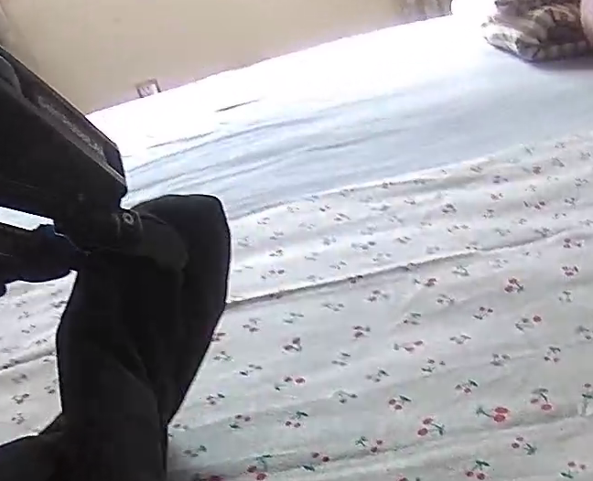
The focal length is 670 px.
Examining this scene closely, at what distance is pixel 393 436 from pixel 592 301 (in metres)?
0.184

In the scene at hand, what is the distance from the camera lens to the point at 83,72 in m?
2.481

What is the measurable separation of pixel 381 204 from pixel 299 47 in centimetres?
194.8

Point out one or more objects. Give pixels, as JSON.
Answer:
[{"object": "black pants", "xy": [128, 400]}]

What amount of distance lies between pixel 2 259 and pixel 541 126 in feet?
2.231

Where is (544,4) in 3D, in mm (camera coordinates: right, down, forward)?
(406, -384, 1000)

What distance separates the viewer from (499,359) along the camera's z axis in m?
0.417

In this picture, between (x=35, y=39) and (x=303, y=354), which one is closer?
(x=303, y=354)

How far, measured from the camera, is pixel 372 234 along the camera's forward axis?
2.019 ft

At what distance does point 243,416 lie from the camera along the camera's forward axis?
421 millimetres

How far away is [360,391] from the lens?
16.50 inches

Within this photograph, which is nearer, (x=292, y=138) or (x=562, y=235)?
(x=562, y=235)

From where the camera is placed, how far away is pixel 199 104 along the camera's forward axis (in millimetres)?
1322

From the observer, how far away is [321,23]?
8.085ft

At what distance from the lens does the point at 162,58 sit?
248.8cm

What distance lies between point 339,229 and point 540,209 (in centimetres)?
18.6

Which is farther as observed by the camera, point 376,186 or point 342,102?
point 342,102

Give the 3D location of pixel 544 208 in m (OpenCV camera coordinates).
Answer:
(0.221, -0.037, 0.586)
